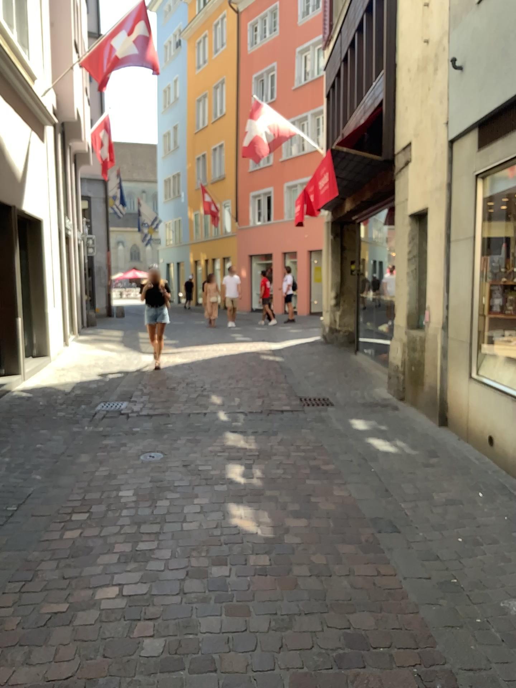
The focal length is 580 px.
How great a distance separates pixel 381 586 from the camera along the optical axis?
8.66 feet

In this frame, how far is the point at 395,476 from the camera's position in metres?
4.14

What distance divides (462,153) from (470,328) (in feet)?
4.72

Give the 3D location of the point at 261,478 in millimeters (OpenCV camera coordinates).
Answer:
(11, 955, 4059)

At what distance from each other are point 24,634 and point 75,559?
2.02 ft

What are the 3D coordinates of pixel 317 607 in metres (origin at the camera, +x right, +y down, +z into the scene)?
(0.25, 1.12, 2.45)

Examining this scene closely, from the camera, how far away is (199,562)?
112 inches

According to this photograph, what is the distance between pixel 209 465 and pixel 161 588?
177 centimetres

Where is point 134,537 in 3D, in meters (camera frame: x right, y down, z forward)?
(-0.67, 1.05, 3.12)

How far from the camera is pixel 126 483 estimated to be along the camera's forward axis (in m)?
3.96

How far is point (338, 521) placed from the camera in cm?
335

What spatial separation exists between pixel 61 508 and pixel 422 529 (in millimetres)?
2157

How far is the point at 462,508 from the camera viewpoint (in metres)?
3.52

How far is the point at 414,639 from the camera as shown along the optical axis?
2.26m

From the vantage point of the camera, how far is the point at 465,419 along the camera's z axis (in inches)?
191

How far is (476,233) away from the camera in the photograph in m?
4.61

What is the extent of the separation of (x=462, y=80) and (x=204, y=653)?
4.47 metres
